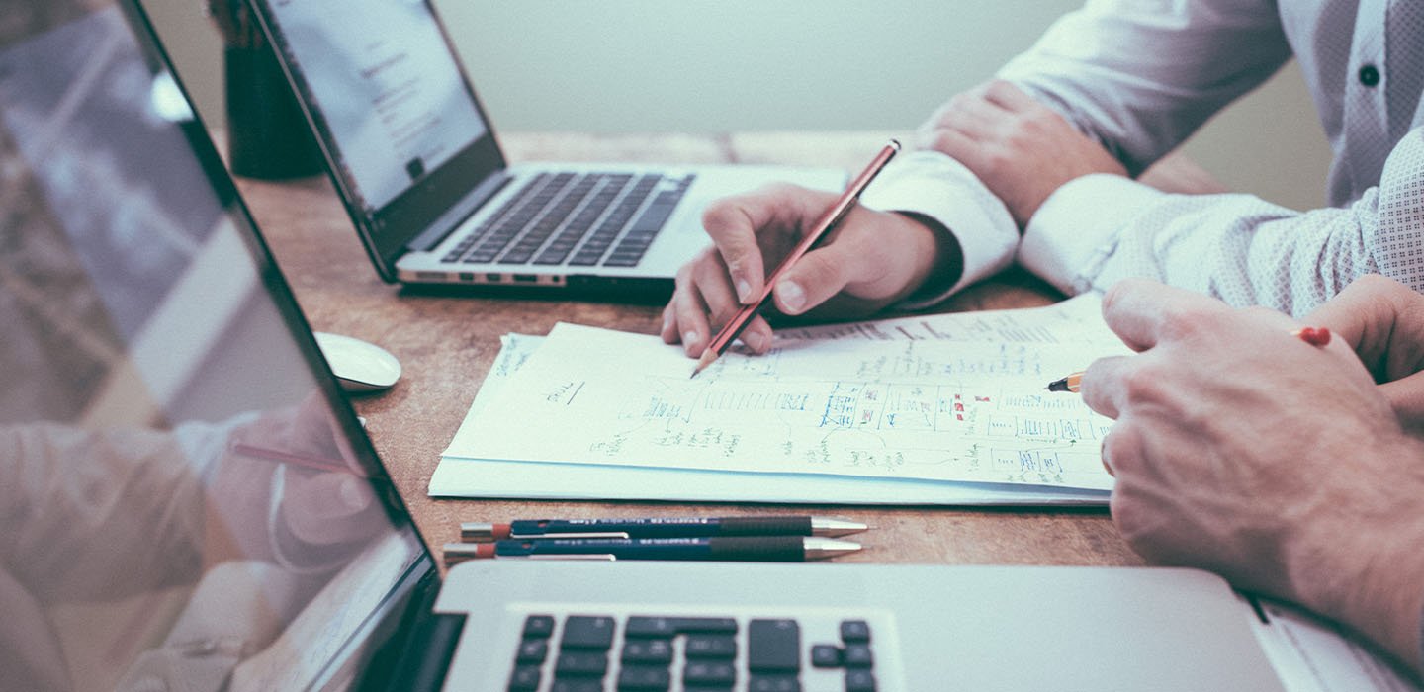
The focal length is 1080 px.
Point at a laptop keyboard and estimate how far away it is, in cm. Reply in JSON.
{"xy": [575, 220], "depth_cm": 58.4}
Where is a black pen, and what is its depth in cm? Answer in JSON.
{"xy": [659, 550], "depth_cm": 32.9}
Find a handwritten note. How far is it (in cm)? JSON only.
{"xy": [816, 403], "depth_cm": 40.8}
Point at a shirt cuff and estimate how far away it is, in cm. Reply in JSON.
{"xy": [950, 211], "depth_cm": 53.2}
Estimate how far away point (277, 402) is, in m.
0.293
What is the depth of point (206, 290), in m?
0.275
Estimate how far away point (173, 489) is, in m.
0.261
